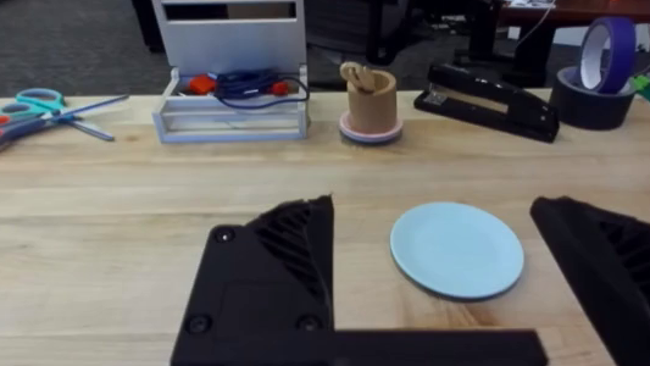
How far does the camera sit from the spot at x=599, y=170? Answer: 48.9 cm
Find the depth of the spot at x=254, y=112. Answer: 56.3 cm
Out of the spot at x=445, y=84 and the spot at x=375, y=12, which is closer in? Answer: the spot at x=445, y=84
